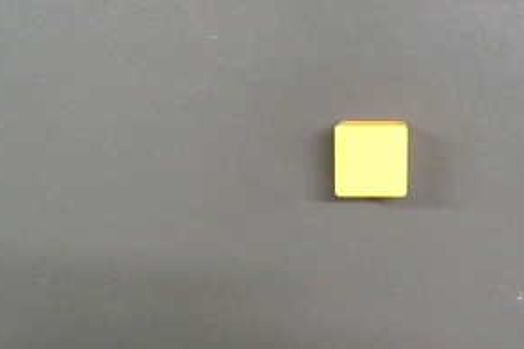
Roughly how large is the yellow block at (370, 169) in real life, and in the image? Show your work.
Physical size ≈ 5.2 cm
Edges: (370, 121), (370, 196)
Size in pixels = 196 - 121 = 75 px
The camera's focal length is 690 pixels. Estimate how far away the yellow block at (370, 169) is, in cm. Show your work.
Depth = focal length * physical size / size in pixels = 690 * 5.2 / 75 = 47.8 cm
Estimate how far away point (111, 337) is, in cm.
57.5
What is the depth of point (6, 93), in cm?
53.9
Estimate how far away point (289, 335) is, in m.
0.565
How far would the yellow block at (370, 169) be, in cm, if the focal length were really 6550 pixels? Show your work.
Depth = focal length * physical size / size in pixels = 6550 * 5.2 / 75 = 454.1 cm
